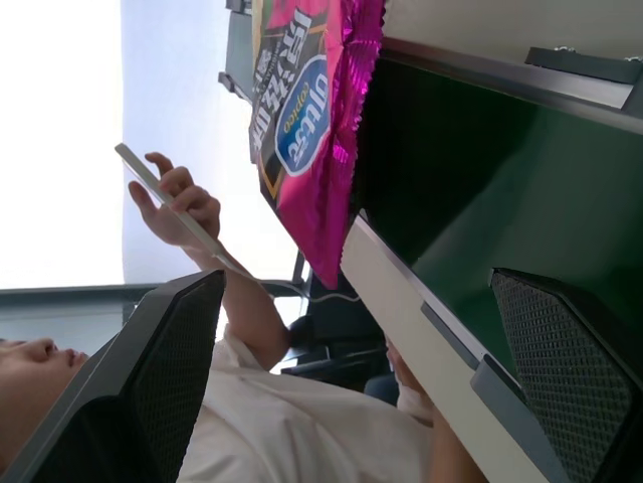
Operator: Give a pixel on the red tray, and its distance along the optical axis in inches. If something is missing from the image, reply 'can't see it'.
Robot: can't see it
